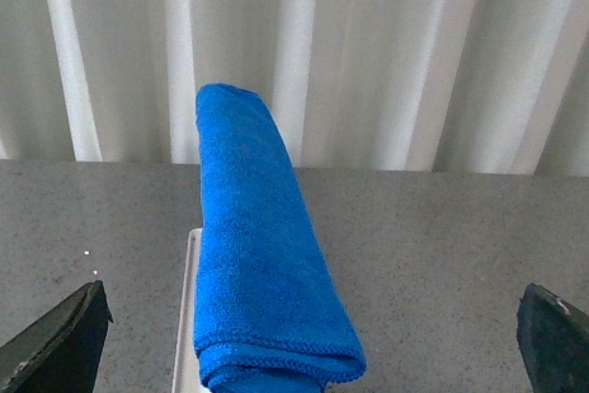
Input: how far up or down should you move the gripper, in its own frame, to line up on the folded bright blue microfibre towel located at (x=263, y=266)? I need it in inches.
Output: down: 5.0 inches
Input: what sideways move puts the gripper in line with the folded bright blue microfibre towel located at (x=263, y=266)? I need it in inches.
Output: left: 0.3 inches
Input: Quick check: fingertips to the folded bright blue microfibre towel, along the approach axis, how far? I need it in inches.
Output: 6.9 inches
